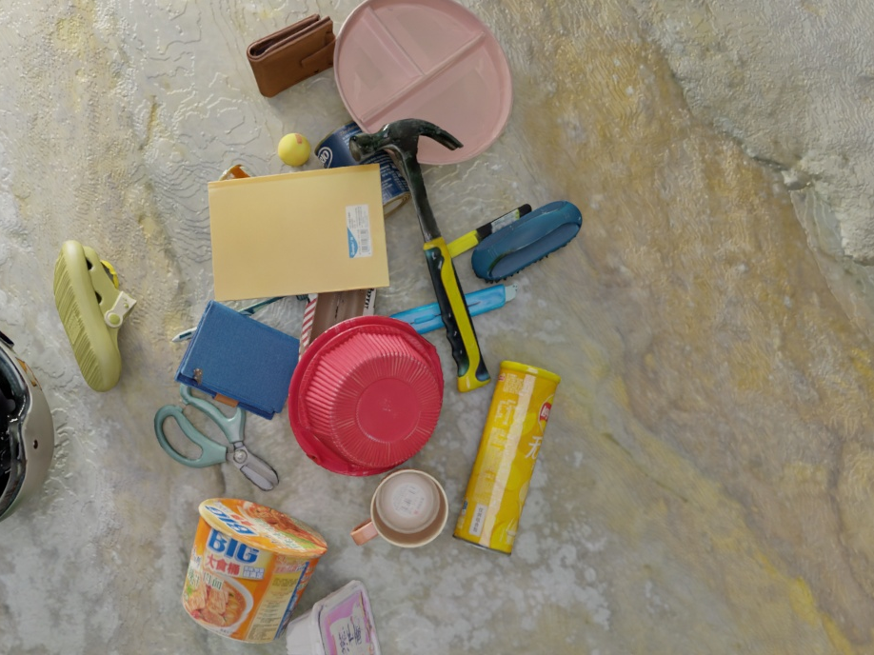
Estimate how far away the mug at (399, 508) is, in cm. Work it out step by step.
Opposite edges: (352, 530), (442, 530)
True span across the view: about 10.1 cm
Span in pixels = 442 - 352 = 90 px
Focal length: about 870 px
Depth = focal length * true span / span in pixels = 870 * 10.1 / 90 = 97.6 cm
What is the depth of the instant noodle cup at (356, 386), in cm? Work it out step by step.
Opposite edges: (365, 315), (365, 475)
True span across the view: about 18.0 cm
Span in pixels = 475 - 315 = 160 px
Depth = focal length * true span / span in pixels = 870 * 18.0 / 160 = 97.9 cm
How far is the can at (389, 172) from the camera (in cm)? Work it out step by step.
Opposite edges: (329, 135), (401, 205)
True span across the view: about 12.2 cm
Span in pixels = sqrt((401 - 329)^2 + (205 - 135)^2) = 100 px
Depth = focal length * true span / span in pixels = 870 * 12.2 / 100 = 106.1 cm
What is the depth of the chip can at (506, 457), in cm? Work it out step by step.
Opposite edges: (531, 365), (482, 546)
True span across the view: about 21.5 cm
Span in pixels = sqrt((531 - 482)^2 + (546 - 365)^2) = 188 px
Depth = focal length * true span / span in pixels = 870 * 21.5 / 188 = 99.5 cm
